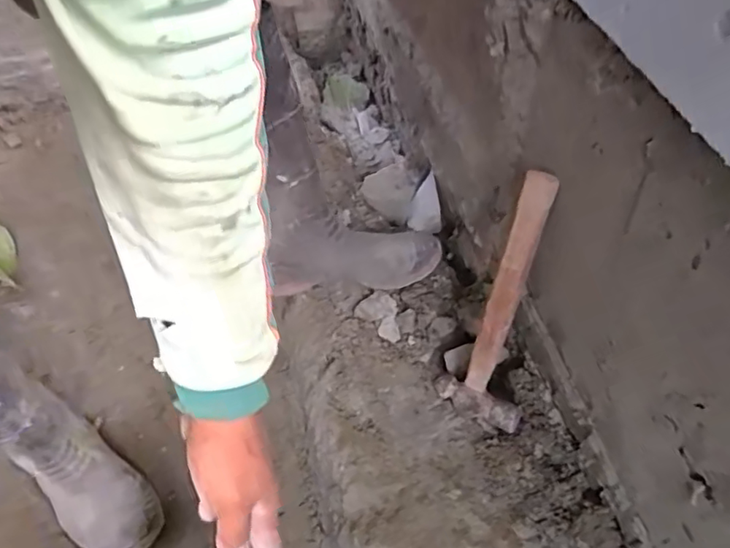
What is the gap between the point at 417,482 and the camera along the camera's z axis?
0.601 meters

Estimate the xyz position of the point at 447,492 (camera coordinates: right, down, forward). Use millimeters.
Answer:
(93, 246, 586)

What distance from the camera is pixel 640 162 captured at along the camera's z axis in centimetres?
40.9

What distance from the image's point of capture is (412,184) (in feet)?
3.123

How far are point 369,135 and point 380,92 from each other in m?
0.099

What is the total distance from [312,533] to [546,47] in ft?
1.941

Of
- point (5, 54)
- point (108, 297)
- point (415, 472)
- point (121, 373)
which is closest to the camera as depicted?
point (415, 472)

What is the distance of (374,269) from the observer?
718 mm

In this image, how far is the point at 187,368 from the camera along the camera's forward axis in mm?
357

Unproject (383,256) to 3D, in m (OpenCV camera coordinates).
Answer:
(0.027, -0.020, 0.724)

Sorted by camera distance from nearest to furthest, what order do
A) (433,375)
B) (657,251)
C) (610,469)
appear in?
(657,251), (610,469), (433,375)

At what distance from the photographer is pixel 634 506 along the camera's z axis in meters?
0.478

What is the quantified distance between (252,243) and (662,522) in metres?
0.415

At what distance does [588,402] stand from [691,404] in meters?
0.161

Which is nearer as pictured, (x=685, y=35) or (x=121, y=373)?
(x=685, y=35)

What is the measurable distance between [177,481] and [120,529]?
0.085m

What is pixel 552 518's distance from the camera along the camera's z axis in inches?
21.76

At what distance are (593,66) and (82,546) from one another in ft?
2.527

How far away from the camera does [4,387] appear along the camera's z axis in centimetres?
60.8

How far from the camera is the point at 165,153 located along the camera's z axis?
0.306m

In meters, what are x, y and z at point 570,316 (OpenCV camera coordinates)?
(0.217, 0.045, 0.558)

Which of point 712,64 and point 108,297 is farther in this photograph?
point 108,297

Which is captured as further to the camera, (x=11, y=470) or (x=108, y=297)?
(x=108, y=297)
